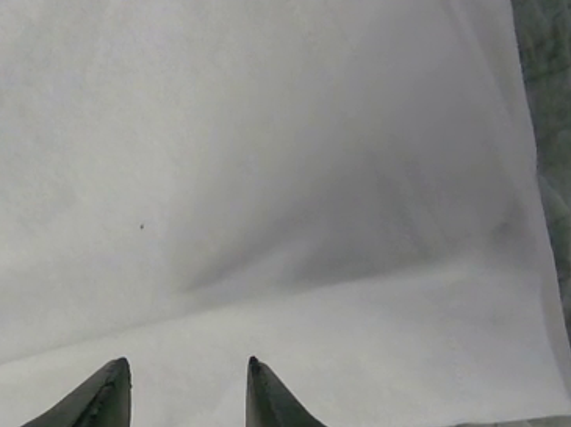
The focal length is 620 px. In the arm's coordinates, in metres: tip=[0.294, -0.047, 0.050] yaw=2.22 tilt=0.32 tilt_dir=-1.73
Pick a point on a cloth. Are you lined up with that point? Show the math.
Cloth: at (5, 160)
Where the gripper would land: (221, 281)
Offset right in the picture ~ -0.062 m
Offset up in the picture ~ 0.033 m
Picture right, in the arm's axes = (cos(yaw), sin(yaw)) = (cos(2.22), sin(2.22)) = (-0.605, 0.797)
Picture up, in the arm's axes = (-sin(yaw), cos(yaw)) = (-0.797, -0.605)
Move = offset right * picture right + offset up * picture up = -0.062 * (-0.605, 0.797) + 0.033 * (-0.797, -0.605) = (0.011, -0.069) m
Target = tip + move = (0.294, -0.047) + (0.011, -0.069) = (0.305, -0.116) m
Distance to move = sqrt(0.011**2 + (-0.069)**2) = 0.070 m
Lined up (within 0.02 m)? 0.070 >= 0.02, so no
